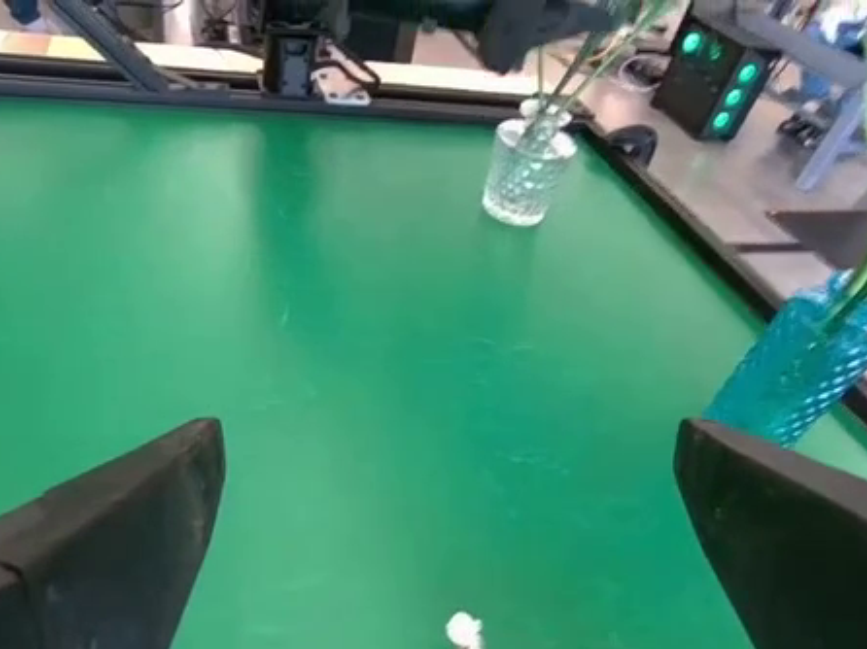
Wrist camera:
how far forward must the claw go to be level with the blue vase
Answer in inches.
Something like 9.2 in.
From the wrist camera, does the blue vase show up left or right of the gripper?
Going by the photo, right.
